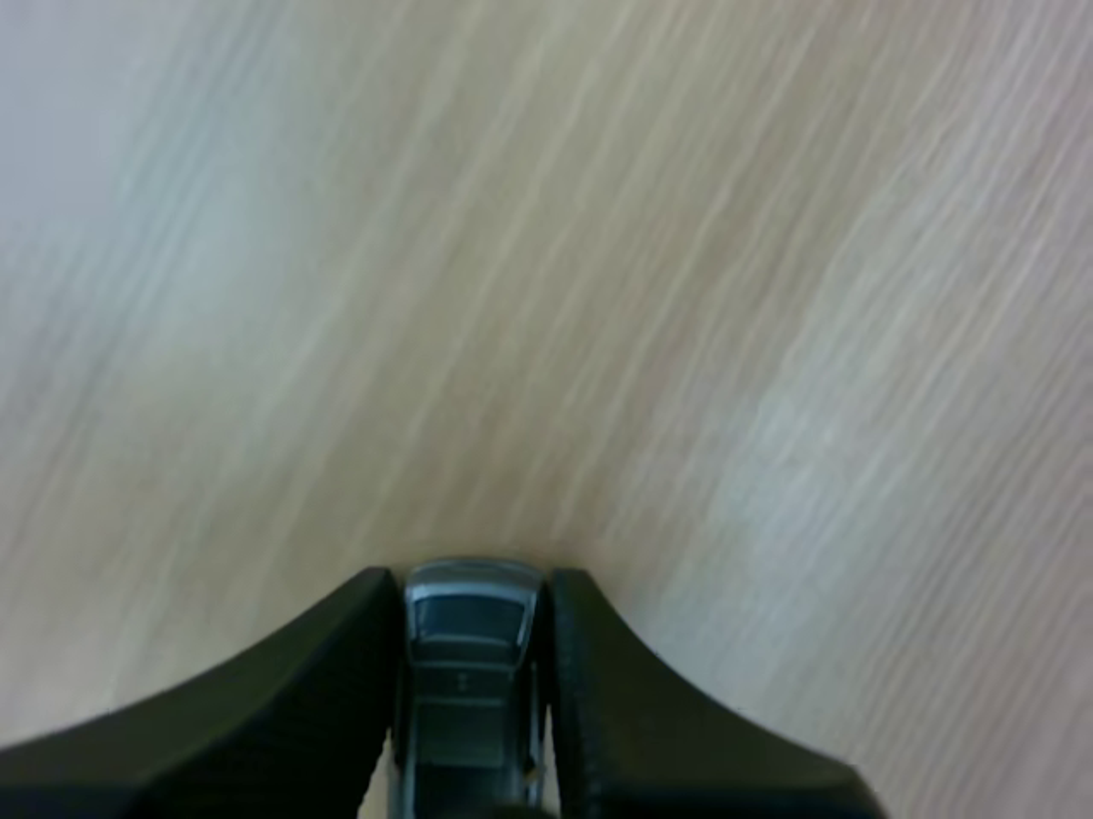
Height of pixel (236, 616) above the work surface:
0.0 cm.
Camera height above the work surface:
9.9 cm.
